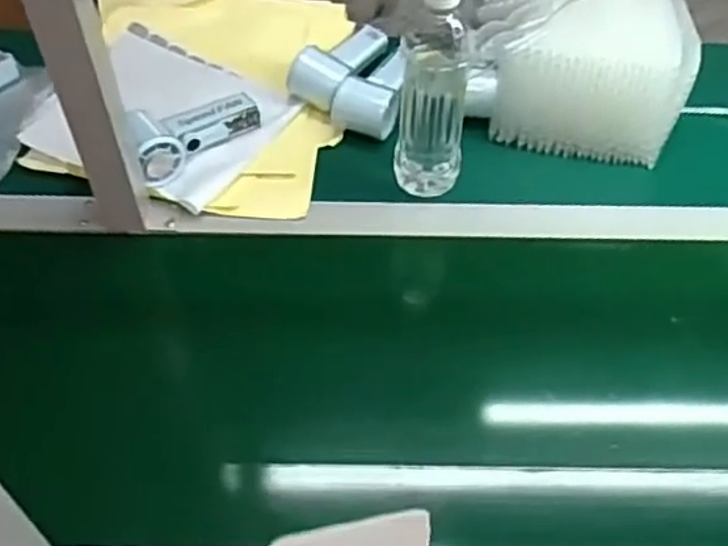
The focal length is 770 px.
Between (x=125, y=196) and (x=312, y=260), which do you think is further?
(x=312, y=260)

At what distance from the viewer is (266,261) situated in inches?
38.01

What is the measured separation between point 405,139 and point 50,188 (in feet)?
1.25

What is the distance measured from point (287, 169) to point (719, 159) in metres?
0.46

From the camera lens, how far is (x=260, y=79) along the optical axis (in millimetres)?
874

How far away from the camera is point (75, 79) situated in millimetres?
602

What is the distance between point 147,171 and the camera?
2.436 feet

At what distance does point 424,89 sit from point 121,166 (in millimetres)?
291

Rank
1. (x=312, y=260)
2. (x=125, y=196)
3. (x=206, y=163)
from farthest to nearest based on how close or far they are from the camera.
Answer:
(x=312, y=260)
(x=206, y=163)
(x=125, y=196)

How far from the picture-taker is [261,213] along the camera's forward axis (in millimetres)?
762

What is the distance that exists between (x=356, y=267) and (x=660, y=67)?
0.45 m

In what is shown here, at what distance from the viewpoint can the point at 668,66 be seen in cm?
72.2

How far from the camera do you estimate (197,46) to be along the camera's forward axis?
2.881 ft

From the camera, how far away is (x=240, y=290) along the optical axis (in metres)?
0.97

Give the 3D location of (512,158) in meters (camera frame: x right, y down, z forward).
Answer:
(0.160, -0.124, 0.824)

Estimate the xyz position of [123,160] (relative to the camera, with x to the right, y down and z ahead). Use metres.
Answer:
(-0.211, -0.099, 0.676)

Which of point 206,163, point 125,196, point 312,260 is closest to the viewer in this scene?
point 125,196

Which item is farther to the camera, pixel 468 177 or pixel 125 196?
pixel 468 177

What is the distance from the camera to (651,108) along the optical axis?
29.33 inches

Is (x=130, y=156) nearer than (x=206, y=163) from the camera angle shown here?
Yes

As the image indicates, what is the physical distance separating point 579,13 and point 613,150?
5.75 inches

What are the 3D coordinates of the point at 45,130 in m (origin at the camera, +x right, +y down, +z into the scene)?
(-0.332, -0.148, 0.802)

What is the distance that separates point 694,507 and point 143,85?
0.70m
